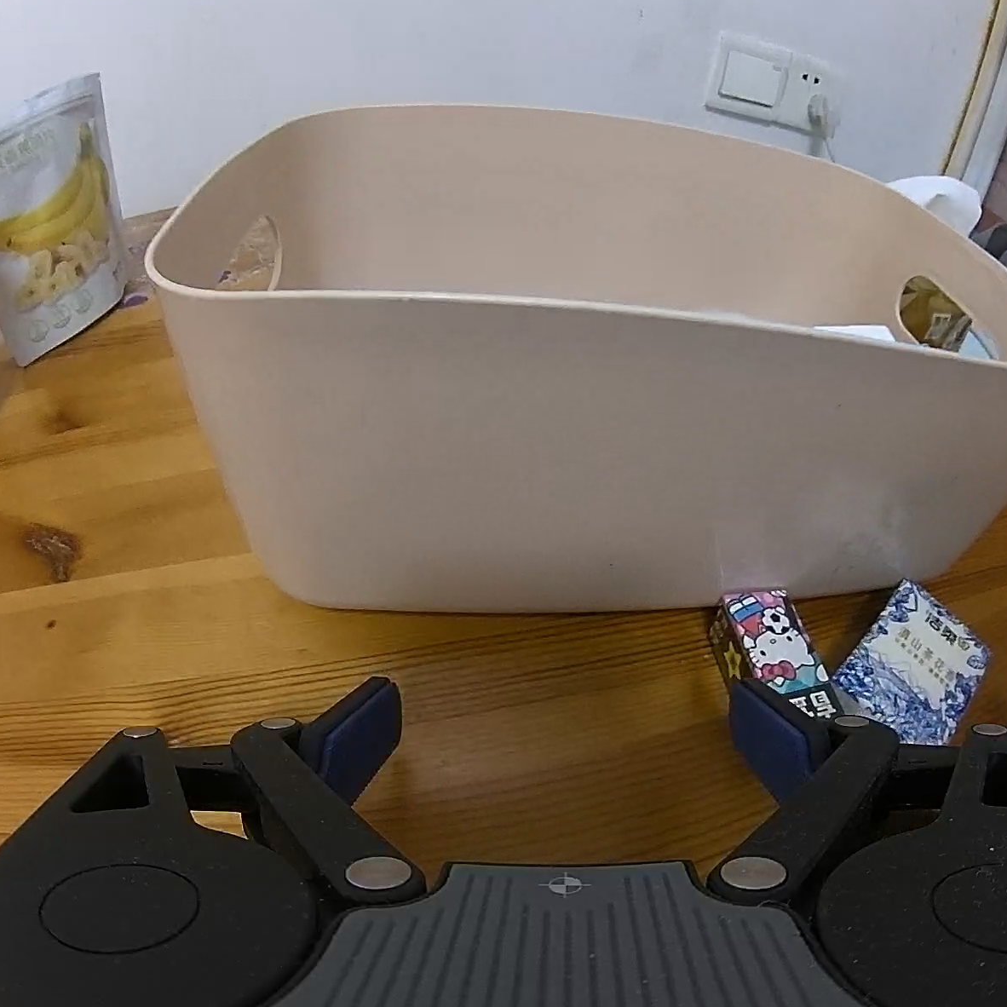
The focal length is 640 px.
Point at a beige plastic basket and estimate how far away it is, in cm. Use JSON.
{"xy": [528, 368], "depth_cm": 11.8}
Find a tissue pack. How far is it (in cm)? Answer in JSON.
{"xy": [912, 676], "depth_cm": 18.3}
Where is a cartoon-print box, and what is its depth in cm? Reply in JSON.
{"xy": [761, 641], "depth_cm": 18.6}
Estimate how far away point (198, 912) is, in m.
0.049
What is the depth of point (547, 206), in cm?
27.8
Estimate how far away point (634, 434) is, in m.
0.136
